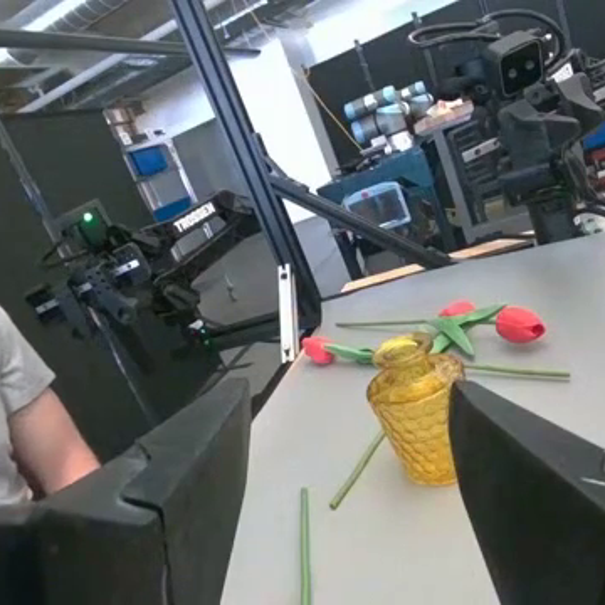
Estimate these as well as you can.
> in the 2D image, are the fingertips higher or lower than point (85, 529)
In the 2D image, the fingertips appear higher than point (85, 529).
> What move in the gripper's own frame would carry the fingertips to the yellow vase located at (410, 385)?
The gripper should go 62 mm right, 127 mm down and 233 mm forward.
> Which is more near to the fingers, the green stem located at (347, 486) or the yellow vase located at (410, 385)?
My pick is the yellow vase.
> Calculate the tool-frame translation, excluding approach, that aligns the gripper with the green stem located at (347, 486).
The in-plane displacement from the gripper axis to the green stem located at (347, 486) amounts to 23 mm right and 226 mm down.
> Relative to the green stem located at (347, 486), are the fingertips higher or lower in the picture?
The fingertips are higher in the picture.
